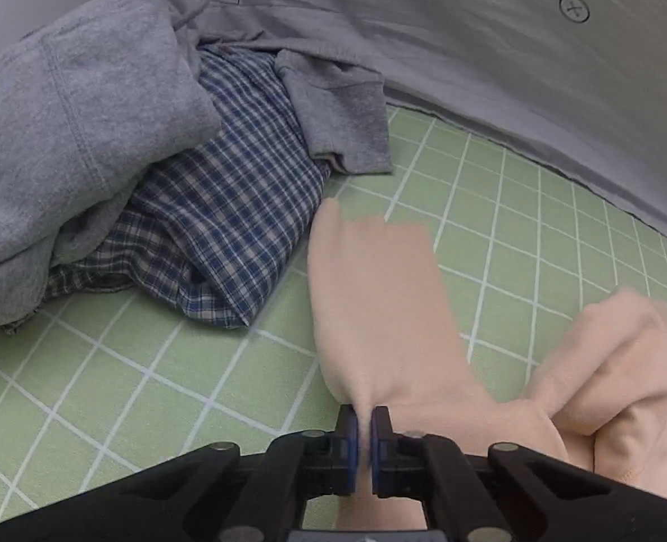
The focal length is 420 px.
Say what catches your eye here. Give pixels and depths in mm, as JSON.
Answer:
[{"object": "grey printed sheet", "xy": [535, 21], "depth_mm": 300}]

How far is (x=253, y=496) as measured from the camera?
67 mm

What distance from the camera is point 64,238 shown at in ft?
0.580

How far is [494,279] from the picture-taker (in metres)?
0.262

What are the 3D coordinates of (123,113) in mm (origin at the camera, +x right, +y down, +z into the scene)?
(-95, -73, 164)

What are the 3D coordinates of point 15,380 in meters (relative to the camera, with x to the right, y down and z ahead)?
(-0.180, 0.054, 0.179)

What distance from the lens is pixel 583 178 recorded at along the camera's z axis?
0.365 metres

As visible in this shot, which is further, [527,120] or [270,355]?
[527,120]

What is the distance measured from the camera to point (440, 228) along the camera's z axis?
28.7 centimetres

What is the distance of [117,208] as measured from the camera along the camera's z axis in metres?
0.189

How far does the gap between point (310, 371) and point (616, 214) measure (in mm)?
341

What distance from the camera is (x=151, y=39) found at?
175 mm

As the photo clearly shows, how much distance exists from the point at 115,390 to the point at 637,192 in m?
0.480

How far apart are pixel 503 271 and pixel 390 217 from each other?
0.086m

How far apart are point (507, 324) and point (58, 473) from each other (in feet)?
0.865

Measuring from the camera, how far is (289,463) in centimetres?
8.1

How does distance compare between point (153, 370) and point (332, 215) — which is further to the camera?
point (332, 215)
